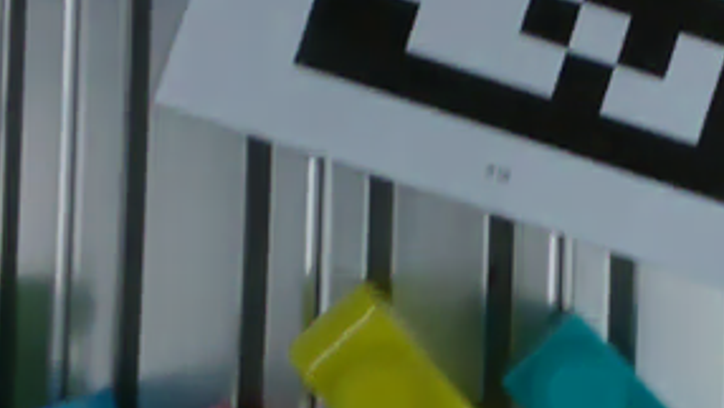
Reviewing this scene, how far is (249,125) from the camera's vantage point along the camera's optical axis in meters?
0.381

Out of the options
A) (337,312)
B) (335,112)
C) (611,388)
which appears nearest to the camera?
(611,388)

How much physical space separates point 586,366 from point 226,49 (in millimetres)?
158

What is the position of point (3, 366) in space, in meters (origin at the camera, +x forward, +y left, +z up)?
(0.392, 0.115, -0.052)

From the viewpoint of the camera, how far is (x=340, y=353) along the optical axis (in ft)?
1.125

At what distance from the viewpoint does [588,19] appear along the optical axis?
0.368 metres

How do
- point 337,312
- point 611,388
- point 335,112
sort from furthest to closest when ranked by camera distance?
point 335,112 → point 337,312 → point 611,388

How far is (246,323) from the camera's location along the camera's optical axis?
38.4 cm

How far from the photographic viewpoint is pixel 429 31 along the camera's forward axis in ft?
1.228

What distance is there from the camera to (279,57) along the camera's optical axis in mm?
380

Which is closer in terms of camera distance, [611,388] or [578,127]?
[611,388]

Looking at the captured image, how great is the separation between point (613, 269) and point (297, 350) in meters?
0.106

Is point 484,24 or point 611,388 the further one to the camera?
point 484,24

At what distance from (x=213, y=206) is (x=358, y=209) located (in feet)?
0.154

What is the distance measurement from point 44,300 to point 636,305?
0.193 m

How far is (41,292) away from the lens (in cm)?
39.1

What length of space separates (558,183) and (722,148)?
0.055 meters

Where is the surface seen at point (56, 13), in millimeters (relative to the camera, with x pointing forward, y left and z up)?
(392, 98, 62)

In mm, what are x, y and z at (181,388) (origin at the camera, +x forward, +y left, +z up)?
(384, 58, -60)

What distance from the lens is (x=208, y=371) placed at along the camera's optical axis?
0.383 meters

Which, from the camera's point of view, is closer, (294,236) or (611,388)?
(611,388)

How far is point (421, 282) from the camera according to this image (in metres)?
0.375

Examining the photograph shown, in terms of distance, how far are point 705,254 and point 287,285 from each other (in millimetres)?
137
